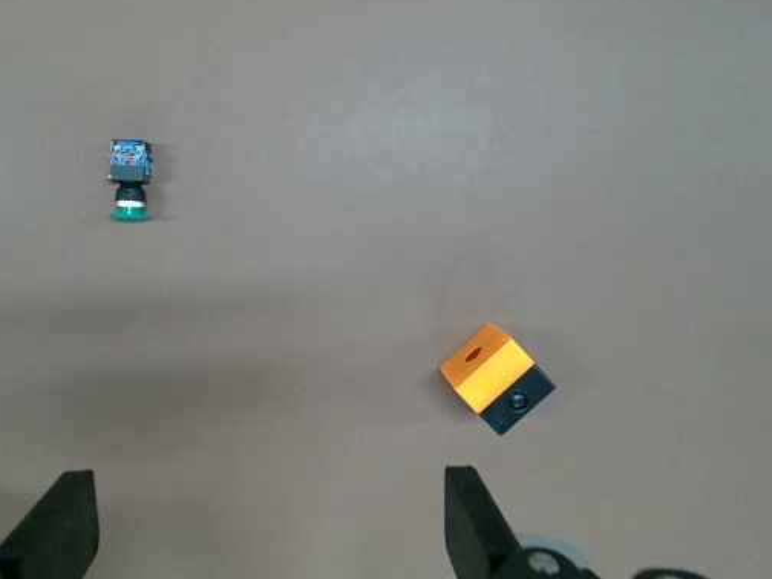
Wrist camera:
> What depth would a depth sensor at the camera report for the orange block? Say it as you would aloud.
fifty-six centimetres
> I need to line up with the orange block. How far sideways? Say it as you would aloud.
right by nineteen centimetres
